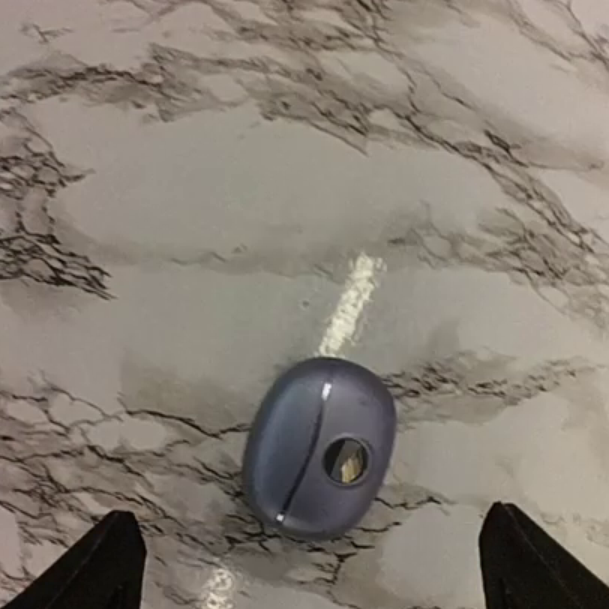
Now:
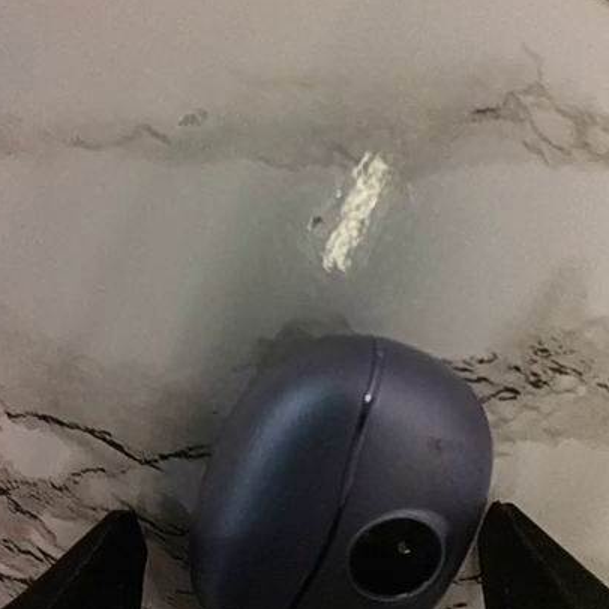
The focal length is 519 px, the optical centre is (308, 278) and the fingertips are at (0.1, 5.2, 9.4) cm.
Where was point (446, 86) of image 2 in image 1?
[375, 227]
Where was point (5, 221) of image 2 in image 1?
[128, 302]
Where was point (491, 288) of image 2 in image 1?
[400, 336]
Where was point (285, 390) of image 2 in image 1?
[291, 379]
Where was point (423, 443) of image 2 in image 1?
[356, 401]
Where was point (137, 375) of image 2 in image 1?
[209, 386]
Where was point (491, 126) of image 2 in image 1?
[399, 249]
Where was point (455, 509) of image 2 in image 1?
[374, 436]
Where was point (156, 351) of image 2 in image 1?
[220, 373]
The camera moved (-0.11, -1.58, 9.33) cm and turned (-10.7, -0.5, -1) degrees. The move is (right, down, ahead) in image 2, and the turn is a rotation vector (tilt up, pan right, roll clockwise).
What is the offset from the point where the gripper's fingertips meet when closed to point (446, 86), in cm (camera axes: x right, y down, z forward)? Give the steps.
In image 1: (375, 227)
Lens distortion: too large to triangulate
Depth by eye ≈ 10.4 cm
Right of the camera ≈ 3.0 cm
Down from the camera ≈ -4.1 cm
Offset = (right, down, depth) - fingertips = (3.0, -4.1, 10.4) - (0.1, 5.2, 9.4) = (2.9, -9.3, 1.0) cm
Between the fingers? no
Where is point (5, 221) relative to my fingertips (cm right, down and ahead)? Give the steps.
In image 1: (128, 302)
Lens distortion: too large to triangulate
Depth by eye ≈ 10.2 cm
Right of the camera ≈ -6.8 cm
Down from the camera ≈ -1.3 cm
Offset = (right, down, depth) - fingertips = (-6.8, -1.3, 10.2) - (0.1, 5.2, 9.4) = (-6.9, -6.5, 0.8) cm
Between the fingers? no
